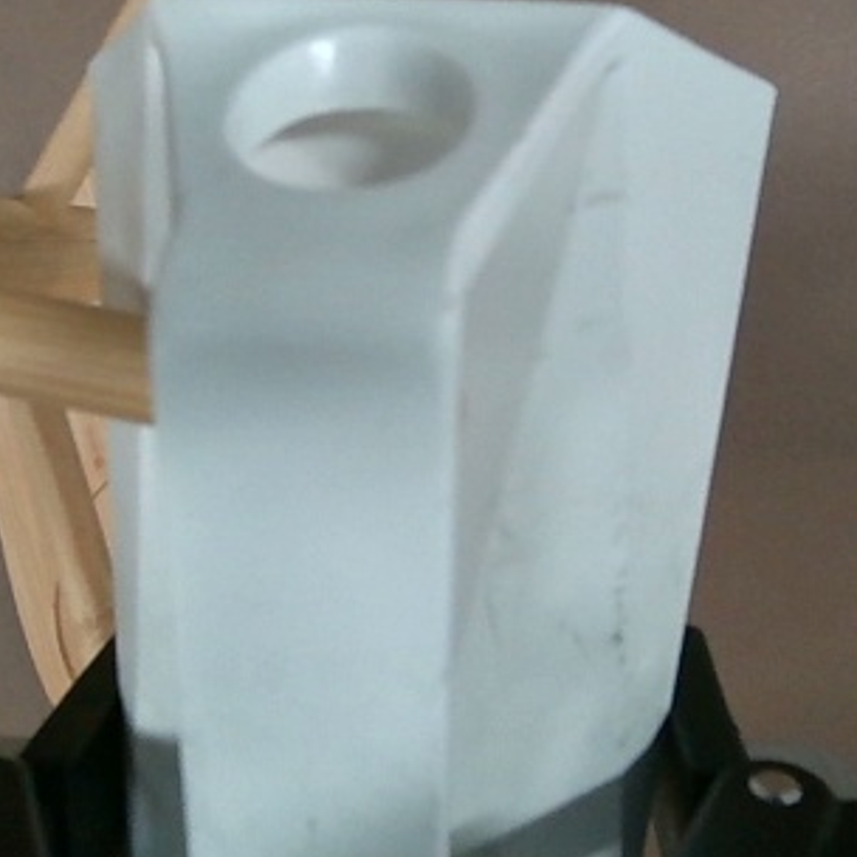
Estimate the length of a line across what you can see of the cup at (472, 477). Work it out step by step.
Real size ≈ 6.5 cm
Edges: (119, 477), (708, 477)
Size in pixels = 708 − 119 = 589 px
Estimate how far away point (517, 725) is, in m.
0.117
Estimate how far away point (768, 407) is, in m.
0.381
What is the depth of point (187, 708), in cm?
9.6
